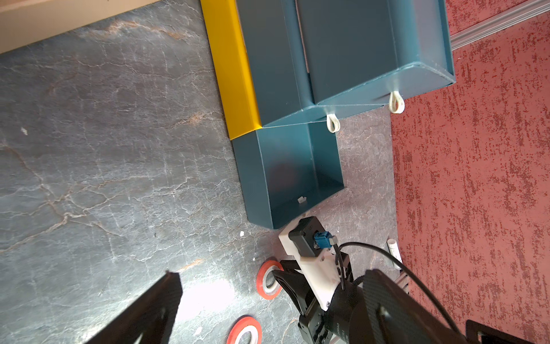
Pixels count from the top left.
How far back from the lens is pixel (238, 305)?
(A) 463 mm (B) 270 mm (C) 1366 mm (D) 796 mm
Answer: (B) 270 mm
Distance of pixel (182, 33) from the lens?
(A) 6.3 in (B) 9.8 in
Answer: (B) 9.8 in
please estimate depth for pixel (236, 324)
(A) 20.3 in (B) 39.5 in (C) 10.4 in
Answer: (C) 10.4 in
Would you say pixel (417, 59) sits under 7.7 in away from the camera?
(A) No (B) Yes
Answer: (B) Yes
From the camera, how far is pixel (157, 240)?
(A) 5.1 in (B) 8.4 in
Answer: (B) 8.4 in
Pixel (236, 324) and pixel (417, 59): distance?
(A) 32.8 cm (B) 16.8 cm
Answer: (A) 32.8 cm
